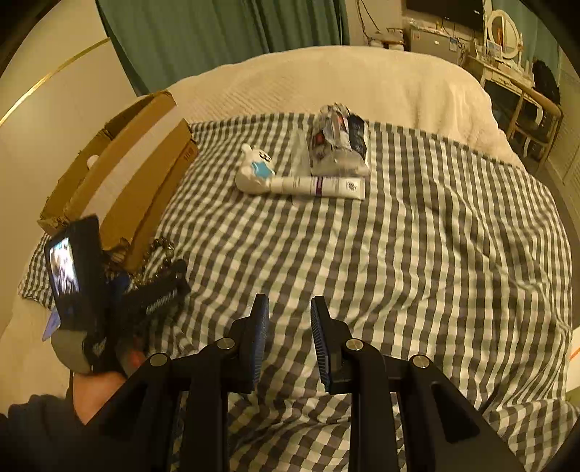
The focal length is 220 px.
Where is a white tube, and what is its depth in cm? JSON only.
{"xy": [343, 187], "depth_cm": 24.7}
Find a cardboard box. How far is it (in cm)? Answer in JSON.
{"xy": [145, 150], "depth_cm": 24.3}
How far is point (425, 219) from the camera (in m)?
0.22
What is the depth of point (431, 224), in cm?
21.5
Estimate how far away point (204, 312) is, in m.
0.20
